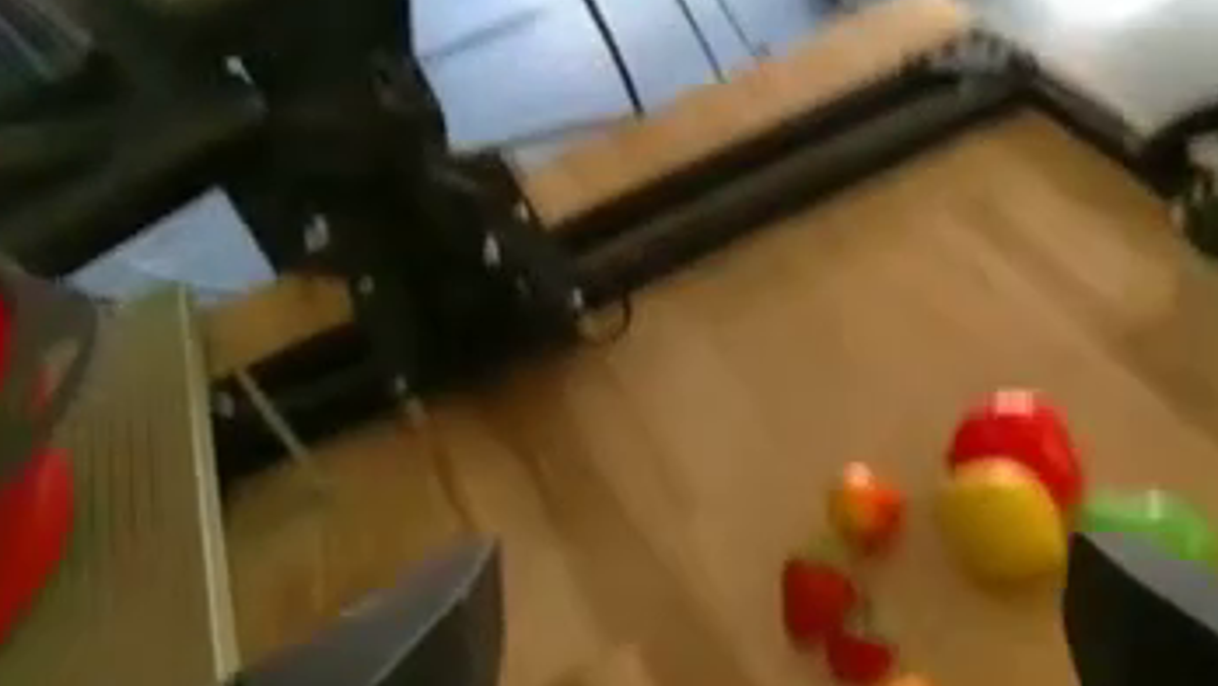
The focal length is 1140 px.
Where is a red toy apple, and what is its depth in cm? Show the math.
Position in the image: (1013, 428)
Opposite edges: (963, 418), (1081, 462)
Size in the image = sqrt((1081 - 963)^2 + (462 - 418)^2) = 126 px
Real size: about 5.4 cm
Depth = focal length * real size / size in the image = 1140 * 5.4 / 126 = 48.9 cm
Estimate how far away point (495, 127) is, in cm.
255.7
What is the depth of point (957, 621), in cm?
46.7
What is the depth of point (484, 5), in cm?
300.6
